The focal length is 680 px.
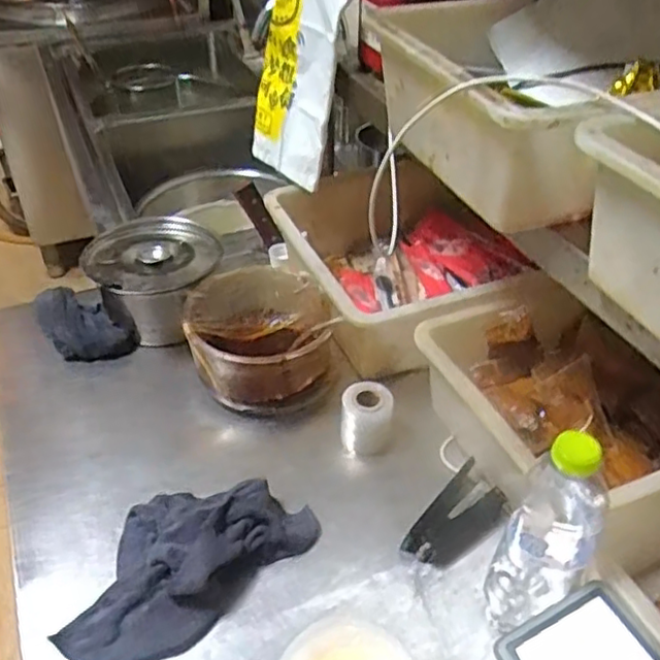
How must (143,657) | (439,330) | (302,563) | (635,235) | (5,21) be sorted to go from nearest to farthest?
(635,235)
(143,657)
(302,563)
(439,330)
(5,21)

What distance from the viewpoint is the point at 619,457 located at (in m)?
0.69

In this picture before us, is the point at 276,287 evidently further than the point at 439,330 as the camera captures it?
Yes

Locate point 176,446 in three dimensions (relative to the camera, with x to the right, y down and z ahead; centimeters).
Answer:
(-17.1, 13.0, 75.9)

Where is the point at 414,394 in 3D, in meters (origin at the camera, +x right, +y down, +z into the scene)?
(0.104, 0.080, 0.842)

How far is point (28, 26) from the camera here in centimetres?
182.3

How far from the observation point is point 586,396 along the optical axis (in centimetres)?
71.9

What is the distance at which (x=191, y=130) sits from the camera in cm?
157.7

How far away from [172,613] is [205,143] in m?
1.30

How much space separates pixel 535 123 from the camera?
18.20 inches

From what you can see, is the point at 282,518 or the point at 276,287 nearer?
the point at 282,518

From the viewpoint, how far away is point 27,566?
0.64 metres

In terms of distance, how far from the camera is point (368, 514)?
0.68 meters

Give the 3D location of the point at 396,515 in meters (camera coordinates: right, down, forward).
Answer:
(0.066, 0.185, 0.677)

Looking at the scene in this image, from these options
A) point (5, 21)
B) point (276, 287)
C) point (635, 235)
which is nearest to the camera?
point (635, 235)

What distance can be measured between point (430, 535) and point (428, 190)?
0.57 m

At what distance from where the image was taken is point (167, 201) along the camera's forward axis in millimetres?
1514

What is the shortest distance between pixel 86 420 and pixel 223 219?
0.89m

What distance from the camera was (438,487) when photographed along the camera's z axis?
26.60 inches

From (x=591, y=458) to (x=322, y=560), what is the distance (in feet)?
0.95

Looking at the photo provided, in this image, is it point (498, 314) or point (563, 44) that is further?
point (498, 314)

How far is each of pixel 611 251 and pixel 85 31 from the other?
1928mm

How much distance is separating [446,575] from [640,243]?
1.180 feet
